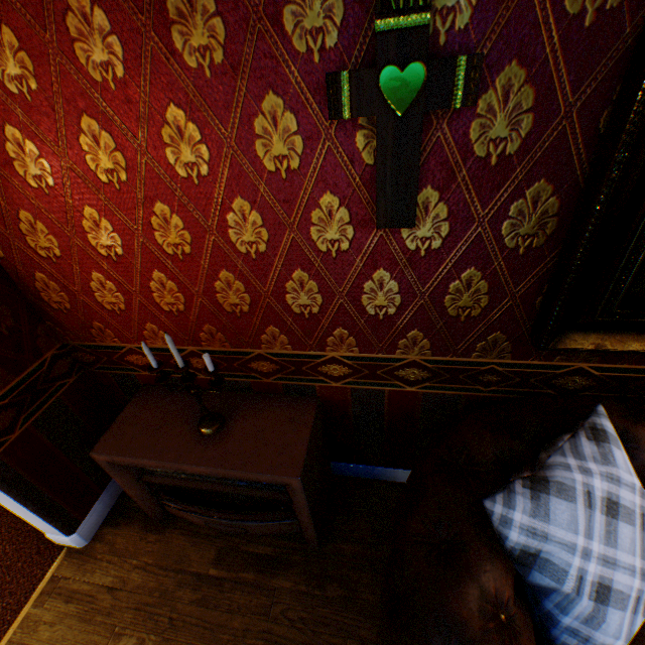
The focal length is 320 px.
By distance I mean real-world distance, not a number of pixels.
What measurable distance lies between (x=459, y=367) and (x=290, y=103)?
1348 mm

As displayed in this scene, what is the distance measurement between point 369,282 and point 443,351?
522 millimetres

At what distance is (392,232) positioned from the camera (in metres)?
1.25

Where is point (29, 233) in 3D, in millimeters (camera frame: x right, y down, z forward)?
(-1412, -430, 1556)

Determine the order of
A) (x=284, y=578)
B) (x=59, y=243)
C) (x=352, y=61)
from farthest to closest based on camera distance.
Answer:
(x=284, y=578)
(x=59, y=243)
(x=352, y=61)

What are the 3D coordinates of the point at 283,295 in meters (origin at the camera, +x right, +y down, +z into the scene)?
(-0.18, -0.13, 1.53)

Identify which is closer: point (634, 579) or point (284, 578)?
point (634, 579)

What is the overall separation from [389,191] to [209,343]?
4.10 ft

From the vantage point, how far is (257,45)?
974mm

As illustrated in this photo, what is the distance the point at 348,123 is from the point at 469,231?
0.58m

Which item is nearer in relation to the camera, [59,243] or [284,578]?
[59,243]

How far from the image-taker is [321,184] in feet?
3.90

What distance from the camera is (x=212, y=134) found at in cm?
115

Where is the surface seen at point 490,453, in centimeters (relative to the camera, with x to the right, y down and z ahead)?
(71, 55, 137)

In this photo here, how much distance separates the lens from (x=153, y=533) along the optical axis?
2.25 metres

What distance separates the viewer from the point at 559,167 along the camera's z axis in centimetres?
103

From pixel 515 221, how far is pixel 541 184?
0.43 ft

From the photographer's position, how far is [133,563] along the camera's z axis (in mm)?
2117

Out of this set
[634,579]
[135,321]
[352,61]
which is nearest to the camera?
[352,61]

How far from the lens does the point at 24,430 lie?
1838mm

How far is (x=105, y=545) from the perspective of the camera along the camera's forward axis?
2223mm

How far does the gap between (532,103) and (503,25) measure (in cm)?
22
